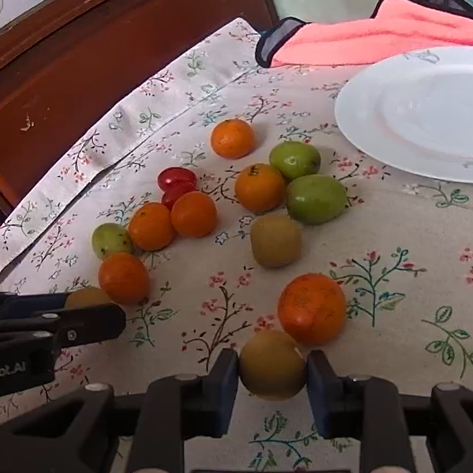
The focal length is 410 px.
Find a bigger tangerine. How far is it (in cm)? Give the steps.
Position in the image: (313, 301)
Opposite edges: (277, 309), (345, 309)
Size in the image = 345 − 277 = 68 px
Real size ≈ 3.0 cm
Depth = focal length × real size ÷ size in the image = 410 × 3.0 ÷ 68 = 18.1 cm
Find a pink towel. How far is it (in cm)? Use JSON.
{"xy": [401, 23], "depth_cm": 34.0}
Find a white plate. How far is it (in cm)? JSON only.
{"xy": [472, 115], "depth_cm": 25.9}
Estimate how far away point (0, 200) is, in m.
0.356
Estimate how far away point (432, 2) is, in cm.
33.3
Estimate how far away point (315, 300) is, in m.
0.175
